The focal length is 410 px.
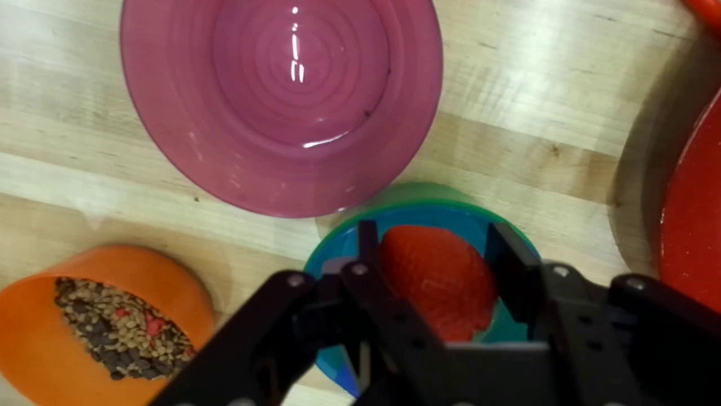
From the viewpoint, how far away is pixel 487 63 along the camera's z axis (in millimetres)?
195

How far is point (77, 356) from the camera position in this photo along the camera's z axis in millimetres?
266

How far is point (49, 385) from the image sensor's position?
9.89 inches

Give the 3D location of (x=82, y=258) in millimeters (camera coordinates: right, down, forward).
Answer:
(-154, 30, 228)

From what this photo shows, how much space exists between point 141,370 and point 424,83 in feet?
0.81

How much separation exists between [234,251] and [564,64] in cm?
20.3

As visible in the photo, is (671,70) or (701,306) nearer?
(701,306)

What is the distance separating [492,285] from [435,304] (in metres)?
0.03

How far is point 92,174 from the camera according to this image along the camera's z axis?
0.23 meters

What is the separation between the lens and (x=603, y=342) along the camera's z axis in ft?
0.29

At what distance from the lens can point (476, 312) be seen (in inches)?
5.31

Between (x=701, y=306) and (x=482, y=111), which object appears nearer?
(x=701, y=306)

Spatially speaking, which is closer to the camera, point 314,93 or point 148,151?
point 314,93

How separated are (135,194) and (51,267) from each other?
55 mm

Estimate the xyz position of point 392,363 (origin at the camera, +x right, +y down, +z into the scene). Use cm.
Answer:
(0.6, 3.2, 8.2)

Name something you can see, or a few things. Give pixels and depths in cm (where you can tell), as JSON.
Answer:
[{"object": "red toy", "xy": [436, 276], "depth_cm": 13.6}, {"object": "blue bowl", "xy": [467, 220]}, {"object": "magenta-pink bowl", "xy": [281, 170], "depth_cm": 20.1}, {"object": "orange bowl", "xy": [130, 265], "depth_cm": 22.5}, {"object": "red plate", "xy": [695, 237], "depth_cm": 21.2}]

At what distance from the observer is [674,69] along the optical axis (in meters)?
0.19

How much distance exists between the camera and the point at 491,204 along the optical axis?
0.23m
